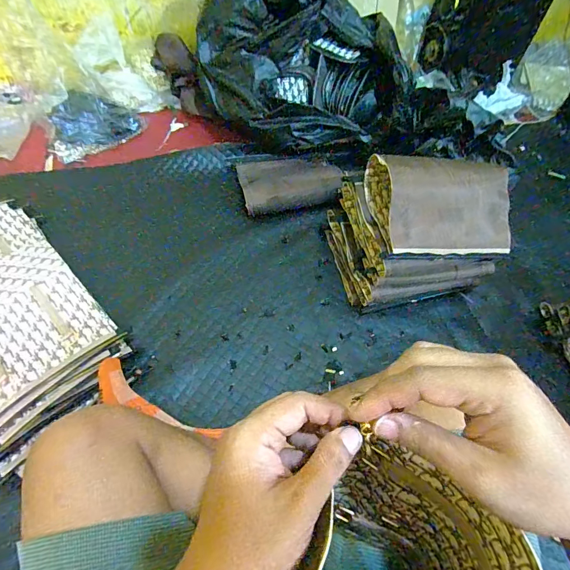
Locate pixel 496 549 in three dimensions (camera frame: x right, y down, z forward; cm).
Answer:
(13.2, 16.4, 23.3)

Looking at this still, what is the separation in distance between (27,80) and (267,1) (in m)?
0.681

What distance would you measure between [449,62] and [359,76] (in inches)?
23.48

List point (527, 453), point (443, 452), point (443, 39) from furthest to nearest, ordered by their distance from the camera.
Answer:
point (443, 39) > point (443, 452) > point (527, 453)

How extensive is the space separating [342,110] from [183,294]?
614 mm

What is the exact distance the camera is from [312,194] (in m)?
0.876

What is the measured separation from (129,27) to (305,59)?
1.833 feet

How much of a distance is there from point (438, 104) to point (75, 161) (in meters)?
0.929

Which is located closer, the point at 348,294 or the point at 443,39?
the point at 348,294

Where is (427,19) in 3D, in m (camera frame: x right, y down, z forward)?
(0.501, -0.932, 1.316)

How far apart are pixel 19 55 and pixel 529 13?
1.538m

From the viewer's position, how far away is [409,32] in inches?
51.37

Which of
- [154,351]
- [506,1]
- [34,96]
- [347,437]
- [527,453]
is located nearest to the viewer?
[527,453]

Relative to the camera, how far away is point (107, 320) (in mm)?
646

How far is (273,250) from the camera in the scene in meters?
0.845

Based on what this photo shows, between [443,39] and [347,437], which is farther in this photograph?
[443,39]

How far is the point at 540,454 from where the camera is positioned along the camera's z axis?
18.2cm

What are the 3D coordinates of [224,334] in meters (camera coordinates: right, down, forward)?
(-0.116, 0.095, 0.716)

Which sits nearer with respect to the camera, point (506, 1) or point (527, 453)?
point (527, 453)

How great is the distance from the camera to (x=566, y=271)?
749mm

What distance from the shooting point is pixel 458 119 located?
888 mm

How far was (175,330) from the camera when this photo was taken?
710mm

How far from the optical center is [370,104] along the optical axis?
948 mm
